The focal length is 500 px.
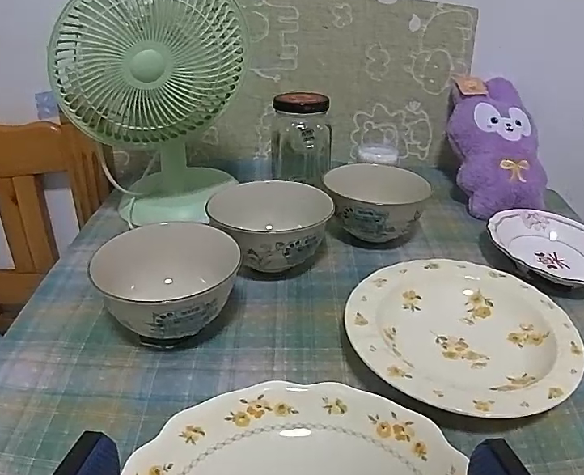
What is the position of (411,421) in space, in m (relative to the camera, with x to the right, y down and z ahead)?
(0.076, 0.115, 0.292)

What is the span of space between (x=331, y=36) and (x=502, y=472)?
2.253 feet

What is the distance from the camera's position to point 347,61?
2.297 ft

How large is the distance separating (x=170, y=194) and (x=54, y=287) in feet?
0.69

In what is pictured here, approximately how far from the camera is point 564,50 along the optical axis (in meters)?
0.67

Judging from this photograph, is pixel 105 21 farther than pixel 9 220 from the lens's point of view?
No

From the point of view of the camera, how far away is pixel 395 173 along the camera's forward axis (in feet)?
1.96

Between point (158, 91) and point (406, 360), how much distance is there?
0.35 metres

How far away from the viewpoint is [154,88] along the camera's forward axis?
0.48 meters

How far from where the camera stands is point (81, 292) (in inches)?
18.80

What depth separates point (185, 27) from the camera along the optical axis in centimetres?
46.5

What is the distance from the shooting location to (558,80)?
0.69 m

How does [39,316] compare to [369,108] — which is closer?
[39,316]

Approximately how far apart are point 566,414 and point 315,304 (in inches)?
9.72

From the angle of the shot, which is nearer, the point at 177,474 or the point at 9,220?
the point at 177,474

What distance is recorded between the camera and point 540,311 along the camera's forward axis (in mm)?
403

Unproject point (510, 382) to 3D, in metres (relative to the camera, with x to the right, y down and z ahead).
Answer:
(0.173, 0.110, 0.352)

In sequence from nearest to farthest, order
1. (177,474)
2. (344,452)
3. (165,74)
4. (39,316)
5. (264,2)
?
(177,474) → (344,452) → (39,316) → (165,74) → (264,2)

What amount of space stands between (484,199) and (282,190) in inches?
11.06

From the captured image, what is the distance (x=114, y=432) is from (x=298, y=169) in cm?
40.5

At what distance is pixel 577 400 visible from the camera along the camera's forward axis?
1.127 feet

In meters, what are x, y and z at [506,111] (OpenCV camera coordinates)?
(0.303, -0.187, 0.649)

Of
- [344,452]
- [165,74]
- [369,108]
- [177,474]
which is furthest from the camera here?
[369,108]
